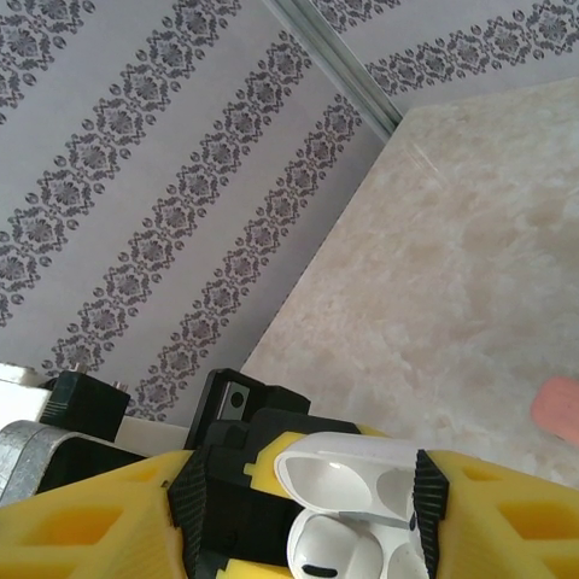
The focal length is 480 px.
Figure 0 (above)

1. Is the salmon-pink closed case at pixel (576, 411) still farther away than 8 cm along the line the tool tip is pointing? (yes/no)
Yes
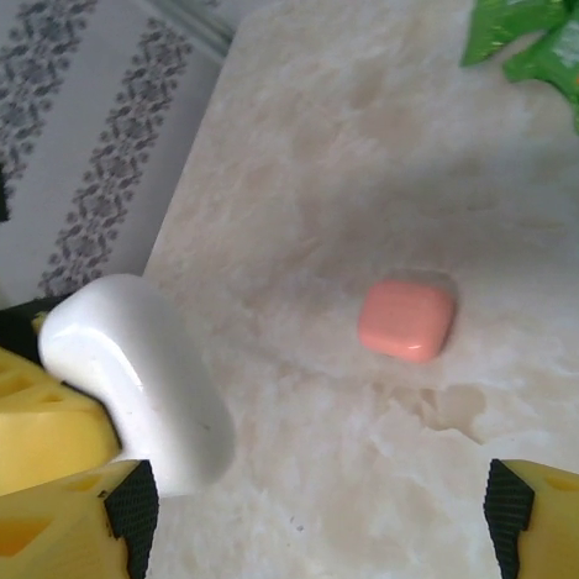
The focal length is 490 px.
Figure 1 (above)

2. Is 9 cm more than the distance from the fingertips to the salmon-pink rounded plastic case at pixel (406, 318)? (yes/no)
No
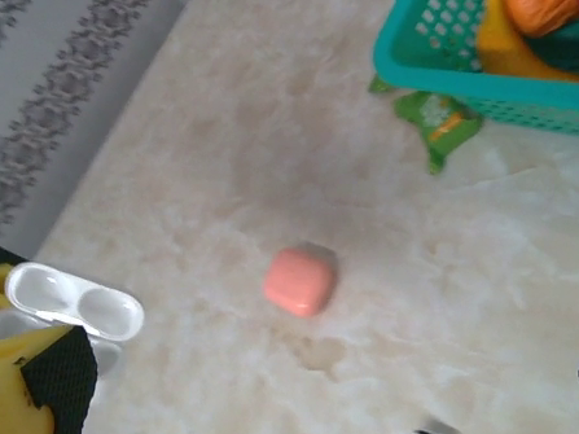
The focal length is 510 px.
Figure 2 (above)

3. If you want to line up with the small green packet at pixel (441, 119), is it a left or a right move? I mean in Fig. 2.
From what I can see, right.
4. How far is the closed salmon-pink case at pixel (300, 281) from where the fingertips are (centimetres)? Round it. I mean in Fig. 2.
29 cm from the fingertips.
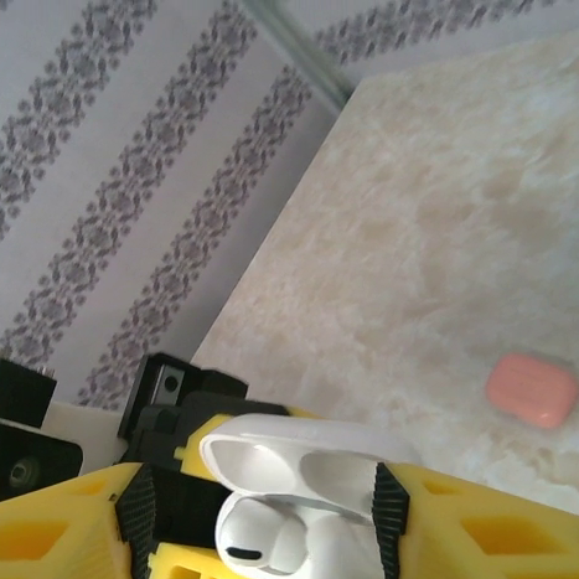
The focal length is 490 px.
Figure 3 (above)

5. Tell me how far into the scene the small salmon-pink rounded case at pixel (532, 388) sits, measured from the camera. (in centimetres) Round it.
It's roughly 34 cm from the lens.
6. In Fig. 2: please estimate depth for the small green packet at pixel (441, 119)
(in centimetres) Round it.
Close to 38 cm.
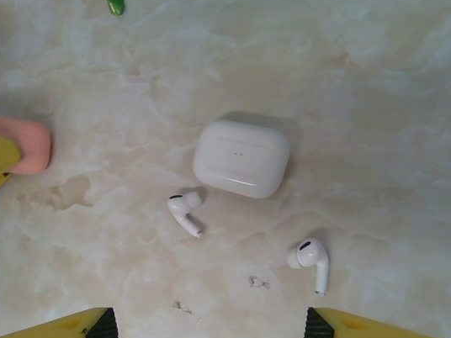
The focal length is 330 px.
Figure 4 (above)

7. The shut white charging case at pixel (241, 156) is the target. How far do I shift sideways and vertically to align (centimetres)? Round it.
Shift it 2 cm to the right and 1 cm up.
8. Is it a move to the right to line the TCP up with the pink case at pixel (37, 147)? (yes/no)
No
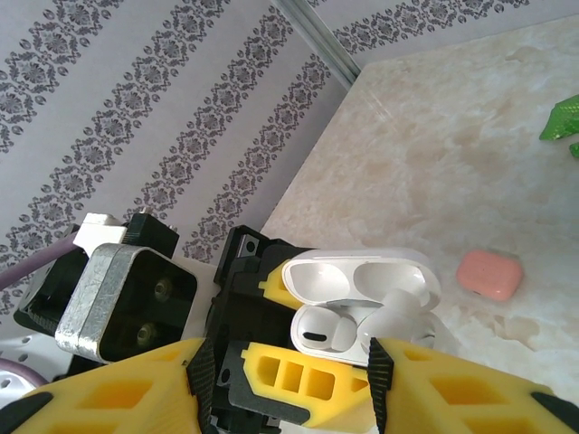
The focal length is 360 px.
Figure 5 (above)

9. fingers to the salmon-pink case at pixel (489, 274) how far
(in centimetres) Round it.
My estimate: 33 cm.
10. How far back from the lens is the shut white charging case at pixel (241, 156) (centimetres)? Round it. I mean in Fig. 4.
Looks like 20 cm.
